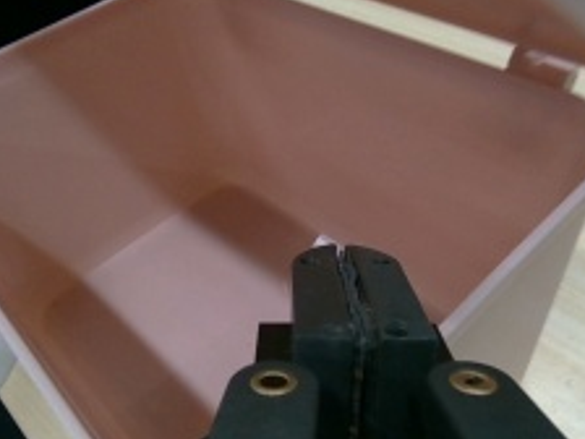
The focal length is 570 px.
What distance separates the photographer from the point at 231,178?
1.137 feet

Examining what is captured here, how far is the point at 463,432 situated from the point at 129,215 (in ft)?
0.907

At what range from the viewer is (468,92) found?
0.188 m

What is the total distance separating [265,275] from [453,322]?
8.15 inches

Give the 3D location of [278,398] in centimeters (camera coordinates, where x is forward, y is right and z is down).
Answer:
(6.6, -0.2, 2.1)

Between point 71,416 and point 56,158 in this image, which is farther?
point 56,158

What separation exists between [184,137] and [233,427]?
0.267 meters

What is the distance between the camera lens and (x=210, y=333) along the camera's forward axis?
0.898ft

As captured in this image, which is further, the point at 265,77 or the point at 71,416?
the point at 265,77

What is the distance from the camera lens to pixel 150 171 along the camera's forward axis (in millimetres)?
308

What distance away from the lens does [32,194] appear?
10.46 inches

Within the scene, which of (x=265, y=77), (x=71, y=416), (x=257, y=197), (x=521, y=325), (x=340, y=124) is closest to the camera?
(x=71, y=416)

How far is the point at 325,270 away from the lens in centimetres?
9.8

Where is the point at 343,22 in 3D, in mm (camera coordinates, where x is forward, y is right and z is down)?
(213, 19, -72)

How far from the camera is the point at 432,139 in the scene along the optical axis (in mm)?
210

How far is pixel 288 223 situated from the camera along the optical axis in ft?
1.048

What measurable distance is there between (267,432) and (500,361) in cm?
12.7

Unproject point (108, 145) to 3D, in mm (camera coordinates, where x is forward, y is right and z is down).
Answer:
(283, -91, -37)

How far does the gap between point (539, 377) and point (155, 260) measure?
0.657ft

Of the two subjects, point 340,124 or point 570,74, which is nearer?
point 570,74

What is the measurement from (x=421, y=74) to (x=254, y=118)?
4.80 inches

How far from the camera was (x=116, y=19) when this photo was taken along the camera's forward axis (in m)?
0.259

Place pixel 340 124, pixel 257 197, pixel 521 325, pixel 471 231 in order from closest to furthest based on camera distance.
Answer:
pixel 521 325
pixel 471 231
pixel 340 124
pixel 257 197
